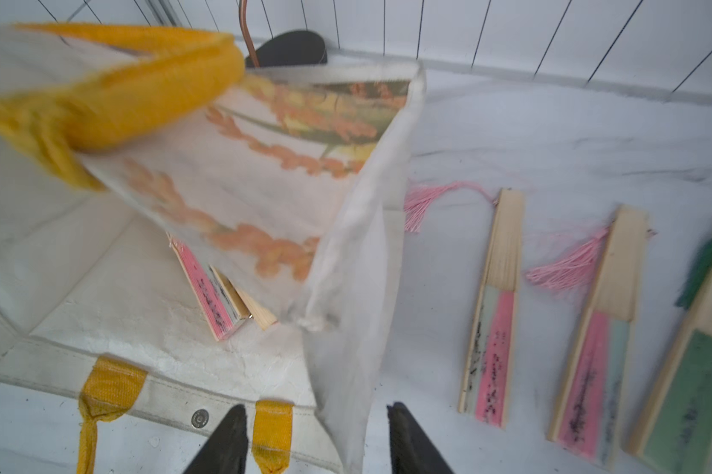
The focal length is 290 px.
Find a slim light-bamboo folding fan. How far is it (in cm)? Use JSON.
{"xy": [489, 360], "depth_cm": 24.2}
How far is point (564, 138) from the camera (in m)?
0.322
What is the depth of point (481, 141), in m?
0.340
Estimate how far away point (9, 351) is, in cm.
21.8
